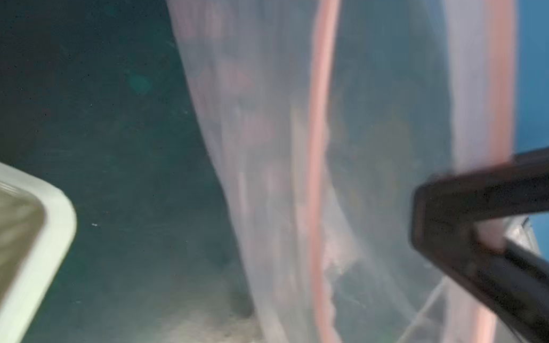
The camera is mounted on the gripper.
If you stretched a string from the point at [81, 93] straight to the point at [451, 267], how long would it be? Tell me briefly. Around 25.5 cm, point to point.
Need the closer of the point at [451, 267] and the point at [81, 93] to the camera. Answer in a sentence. The point at [451, 267] is nearer the lens.
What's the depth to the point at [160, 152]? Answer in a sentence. The point at [160, 152] sits about 28.3 cm away.
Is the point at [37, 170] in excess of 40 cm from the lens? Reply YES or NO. NO
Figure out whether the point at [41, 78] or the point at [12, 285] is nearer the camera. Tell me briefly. The point at [12, 285], I think.
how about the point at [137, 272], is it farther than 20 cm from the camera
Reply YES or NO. YES
